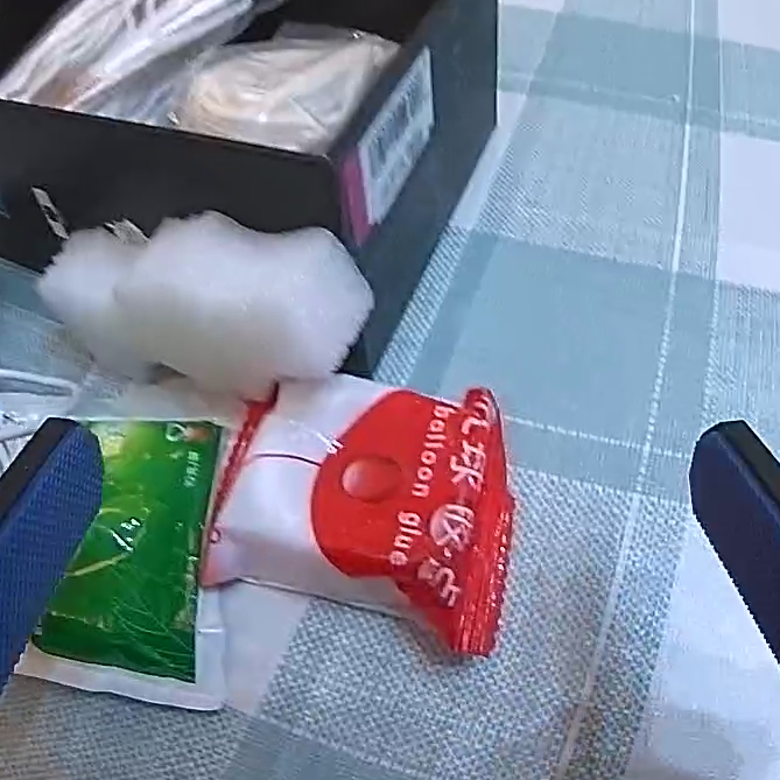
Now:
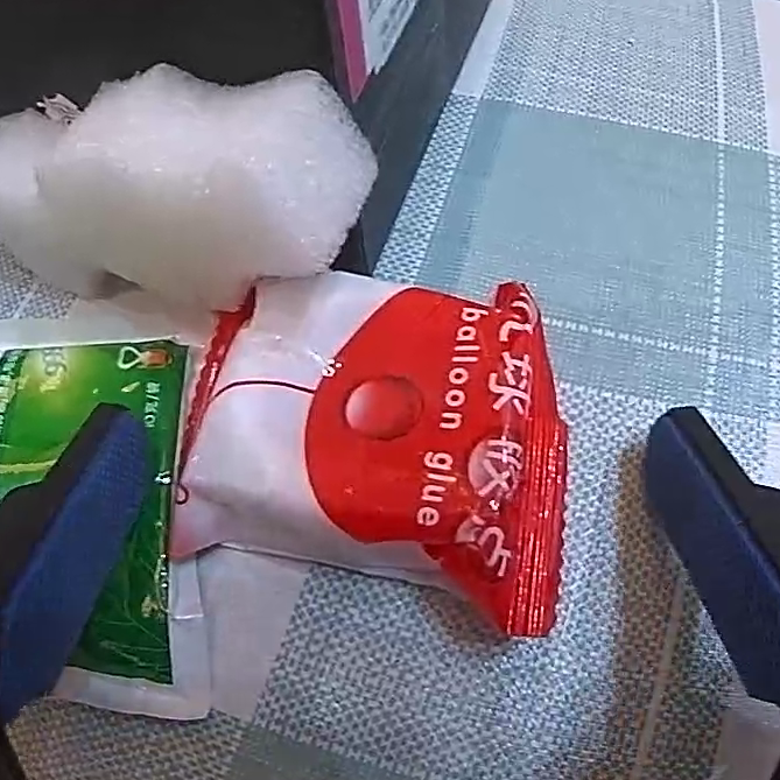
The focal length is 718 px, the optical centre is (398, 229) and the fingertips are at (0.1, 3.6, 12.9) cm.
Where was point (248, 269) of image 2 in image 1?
[274, 372]
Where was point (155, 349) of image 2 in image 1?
[197, 427]
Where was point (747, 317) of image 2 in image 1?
[680, 419]
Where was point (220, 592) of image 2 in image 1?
[238, 614]
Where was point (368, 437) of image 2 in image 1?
[359, 499]
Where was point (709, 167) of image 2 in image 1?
[661, 292]
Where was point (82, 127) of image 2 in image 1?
[151, 255]
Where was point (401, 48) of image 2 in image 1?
[400, 200]
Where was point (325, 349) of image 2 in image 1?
[330, 432]
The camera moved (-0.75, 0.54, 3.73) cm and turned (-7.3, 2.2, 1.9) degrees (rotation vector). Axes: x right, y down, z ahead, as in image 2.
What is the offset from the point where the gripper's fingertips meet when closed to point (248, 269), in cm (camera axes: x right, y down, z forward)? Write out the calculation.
Match in image 1: (274, 372)
Lens distortion: too large to triangulate
Estimated depth ≈ 11.0 cm
Right of the camera = (x − centre x) × depth / focal length = (248 − 398) × 11.0 / 718 = -2.3 cm
Down from the camera = (y − centre y) × depth / focal length = (269 − 229) × 11.0 / 718 = 0.6 cm
From the fingertips = (right, down, depth) − fingertips = (-2.3, 0.6, 11.0) − (0.1, 3.6, 12.9) = (-2.4, -3.0, -1.9) cm
Would closing now pinch that exact spot? no
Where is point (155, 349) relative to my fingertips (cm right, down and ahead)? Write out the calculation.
Match in image 1: (197, 427)
Lens distortion: too large to triangulate
Estimated depth ≈ 13.5 cm
Right of the camera ≈ -4.8 cm
Down from the camera ≈ 2.4 cm
From the fingertips = (right, down, depth) − fingertips = (-4.8, 2.4, 13.5) − (0.1, 3.6, 12.9) = (-4.9, -1.2, 0.6) cm
Would closing now pinch that exact spot? maybe
